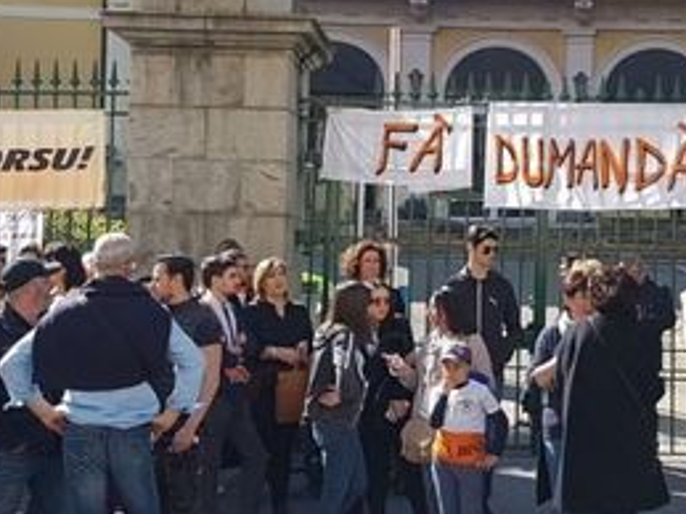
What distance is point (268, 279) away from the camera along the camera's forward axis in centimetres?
999

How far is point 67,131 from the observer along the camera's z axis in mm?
12325

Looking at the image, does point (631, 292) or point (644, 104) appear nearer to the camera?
point (631, 292)

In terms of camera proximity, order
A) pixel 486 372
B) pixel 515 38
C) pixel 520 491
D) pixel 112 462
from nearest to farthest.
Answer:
pixel 112 462
pixel 486 372
pixel 520 491
pixel 515 38

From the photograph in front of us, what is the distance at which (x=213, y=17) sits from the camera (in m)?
11.5

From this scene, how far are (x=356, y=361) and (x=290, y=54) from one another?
324 centimetres

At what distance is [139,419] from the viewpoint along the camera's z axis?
7.42m

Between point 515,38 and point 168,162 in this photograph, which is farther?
point 515,38

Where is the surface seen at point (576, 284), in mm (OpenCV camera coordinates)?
(1160, 139, 8435)

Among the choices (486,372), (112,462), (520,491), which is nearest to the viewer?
(112,462)

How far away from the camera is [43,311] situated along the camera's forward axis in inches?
309

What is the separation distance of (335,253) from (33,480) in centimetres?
598

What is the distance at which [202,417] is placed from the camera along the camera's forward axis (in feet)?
27.1

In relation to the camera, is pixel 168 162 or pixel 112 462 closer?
pixel 112 462

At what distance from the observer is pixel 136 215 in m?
11.8

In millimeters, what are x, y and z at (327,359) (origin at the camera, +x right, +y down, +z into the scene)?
(-83, 539, 9055)

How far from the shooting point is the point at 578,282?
27.5ft

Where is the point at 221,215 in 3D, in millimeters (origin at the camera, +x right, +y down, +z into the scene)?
(-832, -282, 11687)

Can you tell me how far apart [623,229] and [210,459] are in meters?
8.85

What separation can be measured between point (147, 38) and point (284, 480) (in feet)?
10.7

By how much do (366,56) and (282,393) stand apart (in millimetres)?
29764

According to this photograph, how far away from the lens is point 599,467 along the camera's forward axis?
7.61 m

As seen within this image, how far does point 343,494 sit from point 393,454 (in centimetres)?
91
